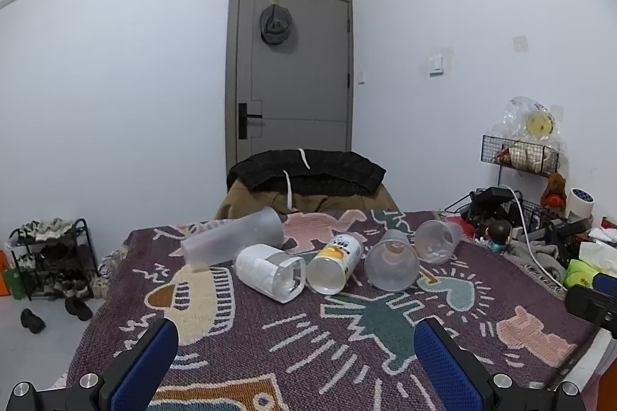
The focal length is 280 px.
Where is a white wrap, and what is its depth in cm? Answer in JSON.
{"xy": [271, 272], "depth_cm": 38.5}
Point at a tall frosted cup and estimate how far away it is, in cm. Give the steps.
Position in the image: (232, 242)
Opposite edges: (182, 252), (283, 224)
Size in pixels = sqrt((283 - 182)^2 + (252 - 224)^2) = 105 px
Physical size ≈ 19.4 cm
Distance = focal length * physical size / size in pixels = 280 * 19.4 / 105 = 51.7 cm
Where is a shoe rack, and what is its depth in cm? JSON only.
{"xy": [52, 258], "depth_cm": 135.6}
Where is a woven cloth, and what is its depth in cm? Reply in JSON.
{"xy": [291, 377], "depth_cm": 27.6}
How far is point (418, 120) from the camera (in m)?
1.26
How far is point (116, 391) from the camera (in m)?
0.06
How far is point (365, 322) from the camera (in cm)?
36.4
